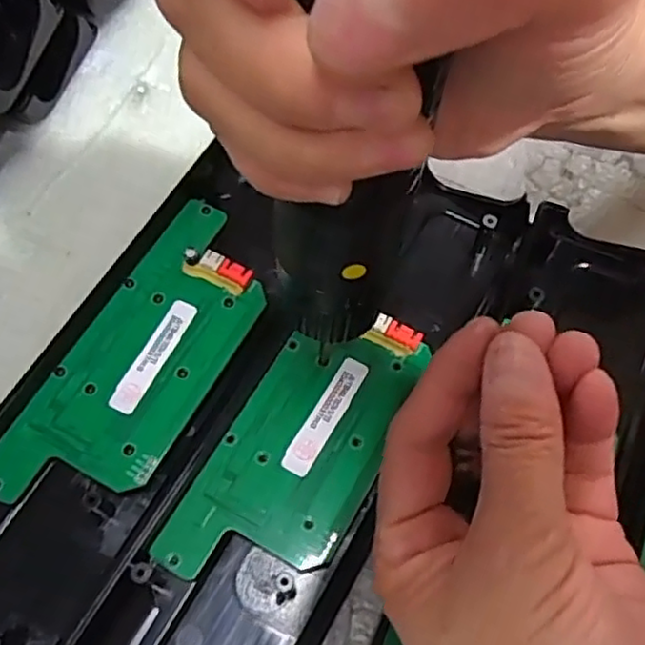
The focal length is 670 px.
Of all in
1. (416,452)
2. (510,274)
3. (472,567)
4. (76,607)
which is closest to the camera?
(472,567)

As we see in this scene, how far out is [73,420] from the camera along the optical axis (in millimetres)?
242

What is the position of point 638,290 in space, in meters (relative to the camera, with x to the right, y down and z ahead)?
(0.132, -0.013, 0.278)

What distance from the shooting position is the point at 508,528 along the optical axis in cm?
14.7

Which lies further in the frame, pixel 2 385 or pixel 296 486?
pixel 2 385

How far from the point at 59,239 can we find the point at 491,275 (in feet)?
0.604

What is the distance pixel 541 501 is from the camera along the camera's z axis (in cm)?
15.0

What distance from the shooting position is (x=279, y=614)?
0.725 ft

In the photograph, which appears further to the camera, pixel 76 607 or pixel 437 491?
pixel 76 607

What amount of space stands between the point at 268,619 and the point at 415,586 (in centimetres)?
7.6

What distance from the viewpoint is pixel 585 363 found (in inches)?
6.38

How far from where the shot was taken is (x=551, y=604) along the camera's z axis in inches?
5.40

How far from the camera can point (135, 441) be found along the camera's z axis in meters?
0.240

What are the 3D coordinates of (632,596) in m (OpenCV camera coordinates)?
(0.079, 0.070, 0.167)

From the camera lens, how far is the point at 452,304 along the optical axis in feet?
0.902

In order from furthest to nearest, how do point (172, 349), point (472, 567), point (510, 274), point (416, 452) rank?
point (510, 274) → point (172, 349) → point (416, 452) → point (472, 567)

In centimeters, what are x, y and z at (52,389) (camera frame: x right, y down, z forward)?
(-10.0, 2.5, 24.7)

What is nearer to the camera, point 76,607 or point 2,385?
point 76,607

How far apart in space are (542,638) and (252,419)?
0.135m

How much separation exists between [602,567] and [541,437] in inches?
1.80

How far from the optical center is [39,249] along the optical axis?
0.286 m

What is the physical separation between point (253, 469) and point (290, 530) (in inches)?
0.99
